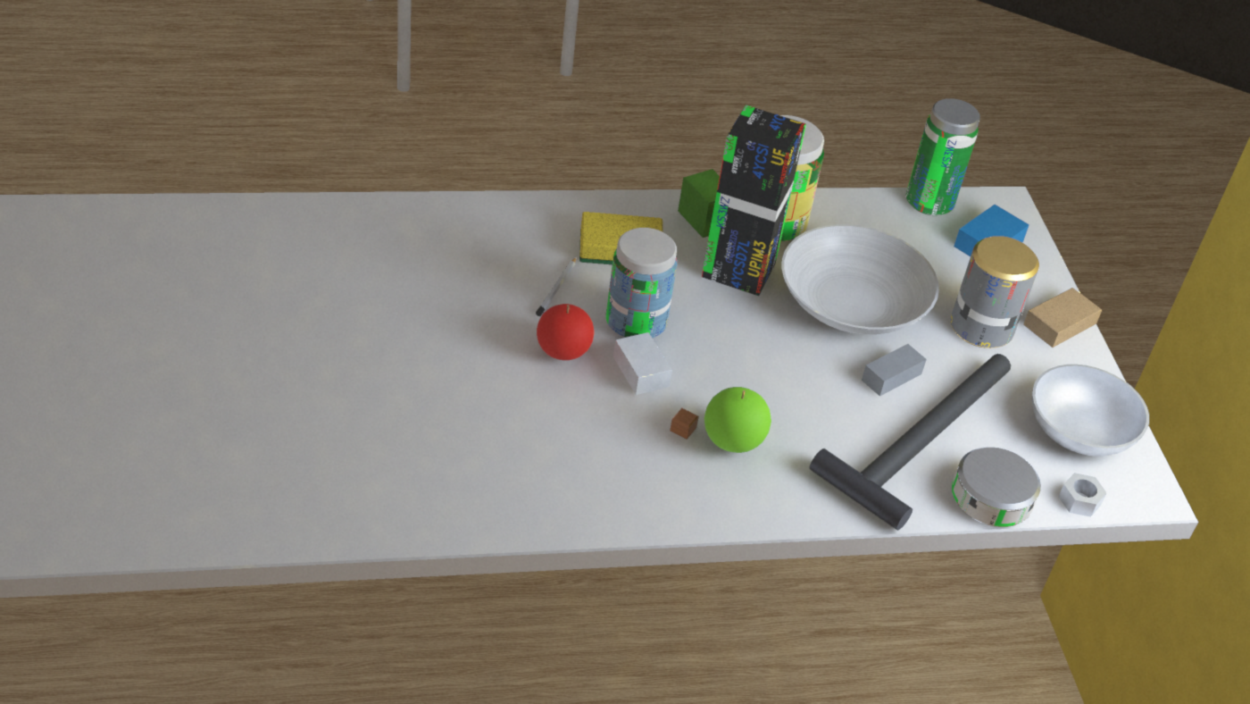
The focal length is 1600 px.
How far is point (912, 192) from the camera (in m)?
1.972
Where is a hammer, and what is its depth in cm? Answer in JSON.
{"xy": [905, 448], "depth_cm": 165.2}
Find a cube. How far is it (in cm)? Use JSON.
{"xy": [684, 423], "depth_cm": 165.1}
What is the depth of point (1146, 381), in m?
2.338
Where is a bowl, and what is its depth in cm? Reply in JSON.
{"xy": [1088, 410], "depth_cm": 175.1}
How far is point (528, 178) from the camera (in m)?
3.398
